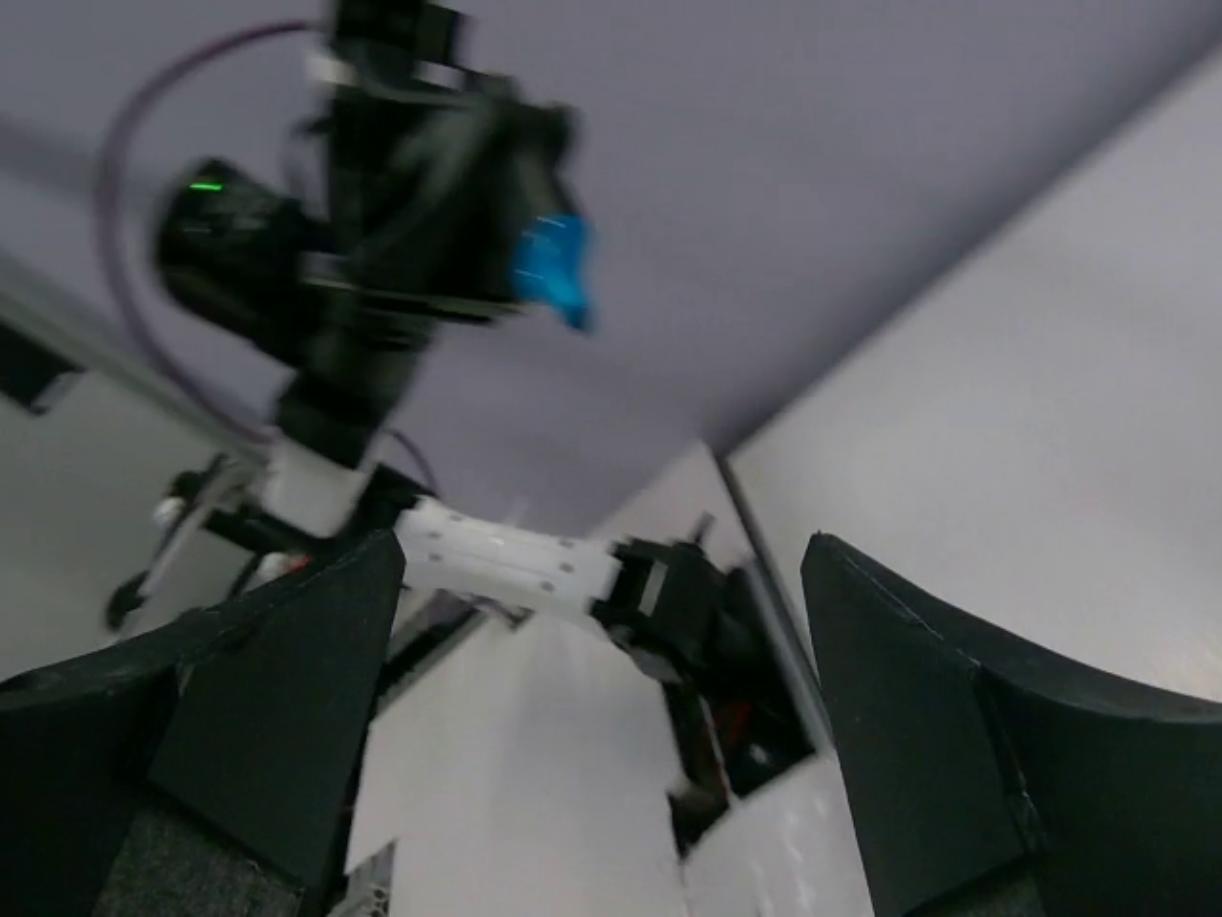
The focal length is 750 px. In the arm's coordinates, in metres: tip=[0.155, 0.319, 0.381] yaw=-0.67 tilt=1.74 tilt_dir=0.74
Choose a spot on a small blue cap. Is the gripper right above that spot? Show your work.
Small blue cap: at (548, 256)
Going straight down, the gripper lands: below the picture
Offset right in the picture ≈ 0.014 m
Offset up in the picture ≈ 0.065 m
Picture right, in the arm's axes = (cos(yaw), sin(yaw)) = (cos(-0.67), sin(-0.67)) = (0.784, -0.621)
Picture up, in the arm's axes = (-sin(yaw), cos(yaw)) = (0.621, 0.784)
Move = offset right × picture right + offset up × picture up = 0.014 × (0.784, -0.621) + 0.065 × (0.621, 0.784) = (0.051, 0.042) m
Goal = tip + move = (0.155, 0.319) + (0.051, 0.042) = (0.206, 0.361) m
Length of the move = √(0.051² + 0.042²) = 0.066 m
Lined up (within 0.02 m)? 0.066 ≥ 0.02, so no
